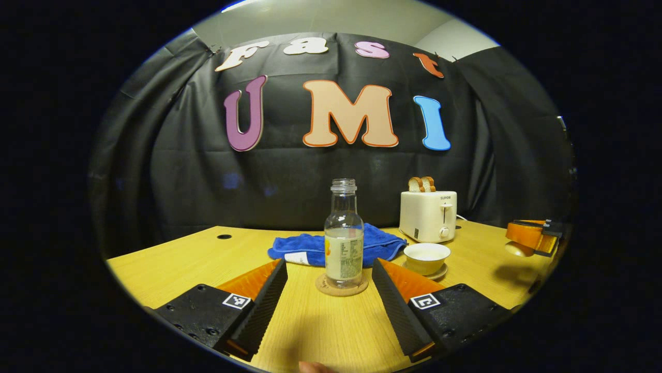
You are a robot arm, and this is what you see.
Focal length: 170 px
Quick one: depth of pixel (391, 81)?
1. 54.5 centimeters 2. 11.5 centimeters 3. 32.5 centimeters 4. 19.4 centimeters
1
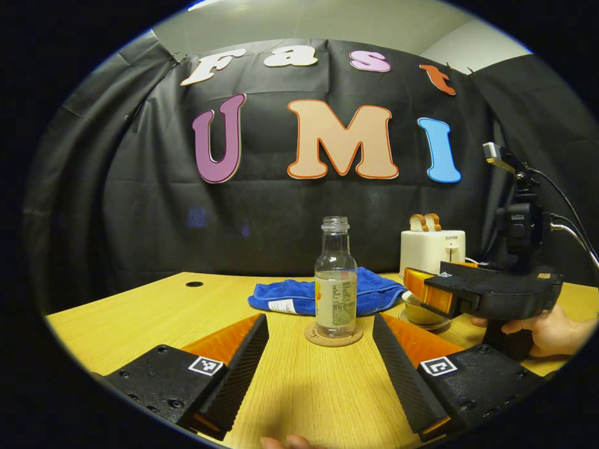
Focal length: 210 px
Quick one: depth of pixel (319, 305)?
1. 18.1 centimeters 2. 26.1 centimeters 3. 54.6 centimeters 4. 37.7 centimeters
2
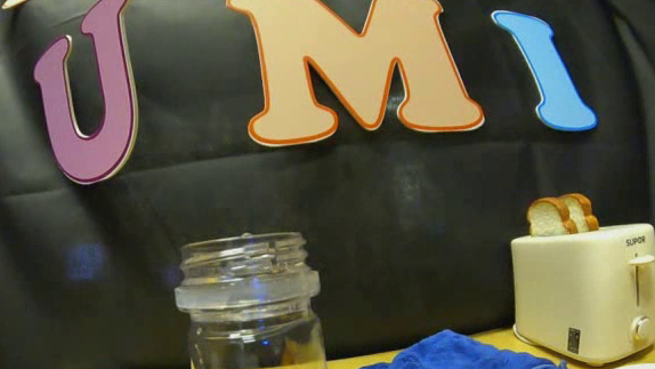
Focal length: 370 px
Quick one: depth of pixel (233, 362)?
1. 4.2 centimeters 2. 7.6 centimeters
2
